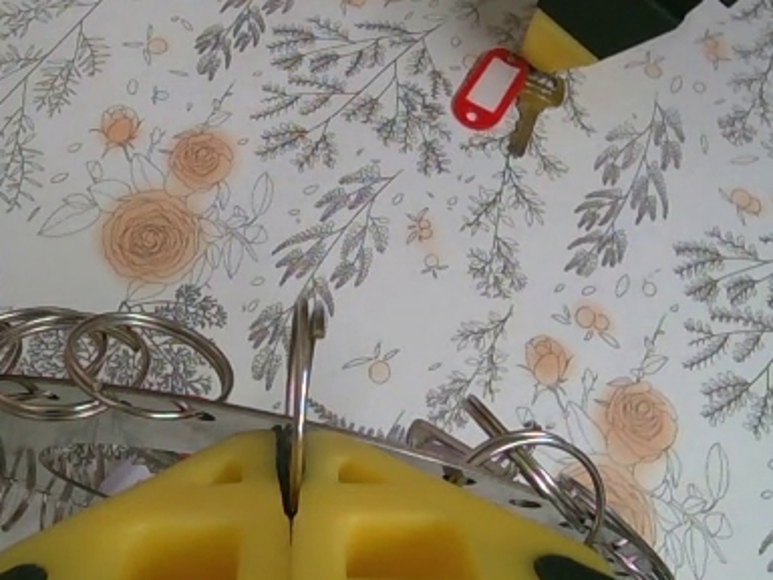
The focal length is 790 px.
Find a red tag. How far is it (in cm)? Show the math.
Position in the image: (494, 83)
Endpoints: (470, 76), (511, 104)
Size in pixels = √((511 - 470)² + (104 - 76)²) = 50 px
Real size ≈ 2.3 cm
Depth = focal length · real size / size in pixels = 790 · 2.3 / 50 = 36.3 cm
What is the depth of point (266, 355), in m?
0.295
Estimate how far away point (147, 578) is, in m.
0.072
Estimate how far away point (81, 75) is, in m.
0.354
